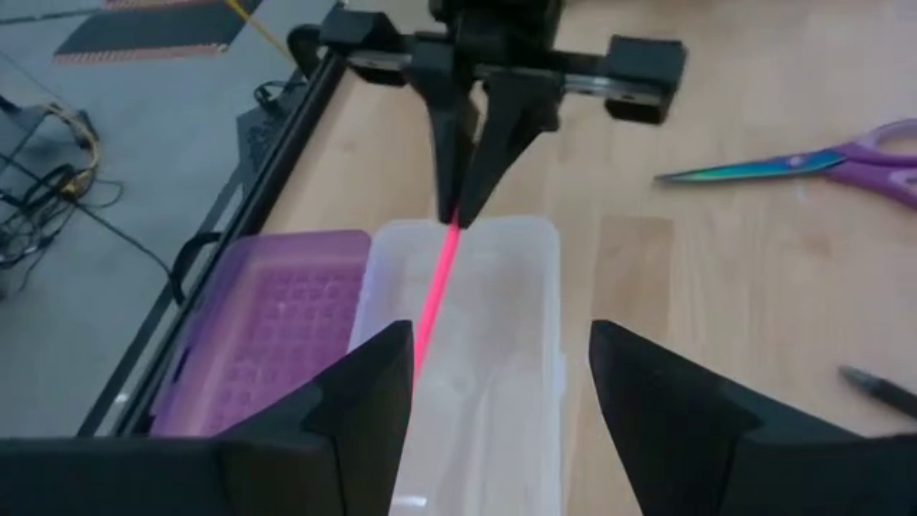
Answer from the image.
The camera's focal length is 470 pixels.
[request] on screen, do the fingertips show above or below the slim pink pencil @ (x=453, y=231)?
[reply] In the image, the fingertips are below the slim pink pencil @ (x=453, y=231).
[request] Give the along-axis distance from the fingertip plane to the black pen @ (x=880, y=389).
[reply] Approx. 10.6 centimetres.
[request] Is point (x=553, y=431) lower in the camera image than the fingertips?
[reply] Yes.
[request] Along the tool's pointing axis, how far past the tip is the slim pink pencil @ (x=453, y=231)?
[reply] Close to 13.1 centimetres.
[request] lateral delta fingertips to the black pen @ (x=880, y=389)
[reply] Close to 20.6 centimetres right.
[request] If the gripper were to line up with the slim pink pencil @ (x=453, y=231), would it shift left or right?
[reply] Left, as far as I can tell.
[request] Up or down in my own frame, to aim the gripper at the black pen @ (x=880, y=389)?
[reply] The gripper should go down.
